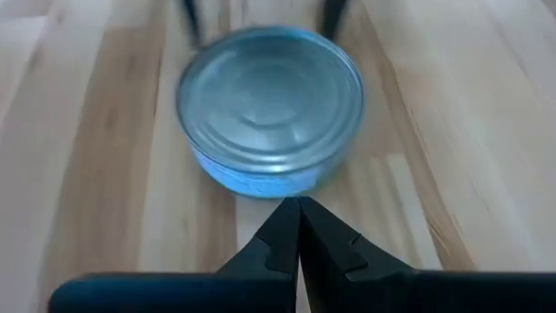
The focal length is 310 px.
Need depth of the point at (43, 48) from the camera. Reply in plain English. -> Looks like 19.8cm.
Does the gap between the lens and the point at (454, 227) exceed 30cm? -> Nope.
How far back from the lens is the point at (410, 157)? Reply in plain English. -> 16.0cm, roughly.
I wonder if the point at (121, 60) is further away from the camera than the point at (2, 205). -> Yep.
